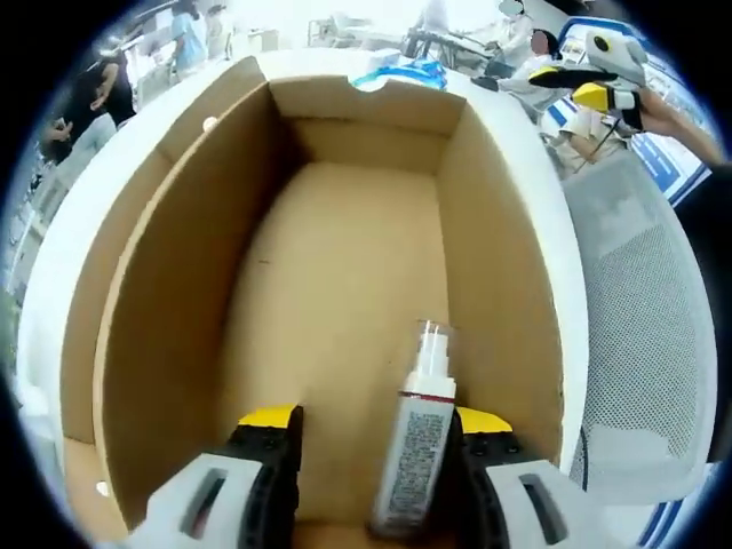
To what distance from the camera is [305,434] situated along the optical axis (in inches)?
4.66

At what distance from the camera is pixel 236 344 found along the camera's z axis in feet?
0.429

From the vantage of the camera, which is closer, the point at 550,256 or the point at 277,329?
the point at 277,329

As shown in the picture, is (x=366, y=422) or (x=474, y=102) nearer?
(x=366, y=422)

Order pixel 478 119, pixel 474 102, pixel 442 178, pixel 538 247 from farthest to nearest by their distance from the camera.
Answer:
pixel 474 102 > pixel 442 178 > pixel 478 119 > pixel 538 247

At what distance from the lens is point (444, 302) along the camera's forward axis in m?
0.160

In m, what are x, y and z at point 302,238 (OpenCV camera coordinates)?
(-0.053, -0.042, 0.163)

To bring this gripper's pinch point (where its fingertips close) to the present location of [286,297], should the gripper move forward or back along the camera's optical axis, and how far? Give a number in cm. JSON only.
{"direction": "forward", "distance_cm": 2.1}

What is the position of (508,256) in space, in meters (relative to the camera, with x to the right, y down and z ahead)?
(0.061, -0.019, 0.098)

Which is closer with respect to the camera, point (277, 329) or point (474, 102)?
point (277, 329)

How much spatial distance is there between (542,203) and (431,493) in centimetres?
30.7

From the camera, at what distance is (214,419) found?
0.113 metres

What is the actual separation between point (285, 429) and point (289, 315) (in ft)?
0.250

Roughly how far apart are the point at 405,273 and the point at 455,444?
111mm

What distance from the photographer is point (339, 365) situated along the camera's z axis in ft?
0.442

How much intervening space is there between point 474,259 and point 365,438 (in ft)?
0.400

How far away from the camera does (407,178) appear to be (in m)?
0.198

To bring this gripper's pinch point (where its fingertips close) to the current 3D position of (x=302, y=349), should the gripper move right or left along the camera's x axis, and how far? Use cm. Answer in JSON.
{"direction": "left", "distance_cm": 4.1}

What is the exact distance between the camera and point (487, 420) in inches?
3.40

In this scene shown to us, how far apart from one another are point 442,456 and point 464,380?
0.057m

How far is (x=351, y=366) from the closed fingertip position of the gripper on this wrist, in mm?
19

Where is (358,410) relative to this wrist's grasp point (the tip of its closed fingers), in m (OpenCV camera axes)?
(-0.008, 0.014, 0.003)

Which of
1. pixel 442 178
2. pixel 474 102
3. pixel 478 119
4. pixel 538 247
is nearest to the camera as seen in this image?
pixel 538 247

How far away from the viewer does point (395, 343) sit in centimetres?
14.4

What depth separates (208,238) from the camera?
0.116 metres

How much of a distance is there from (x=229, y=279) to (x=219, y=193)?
58 millimetres

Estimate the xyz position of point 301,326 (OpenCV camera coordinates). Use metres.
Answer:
(-0.046, 0.018, 0.141)
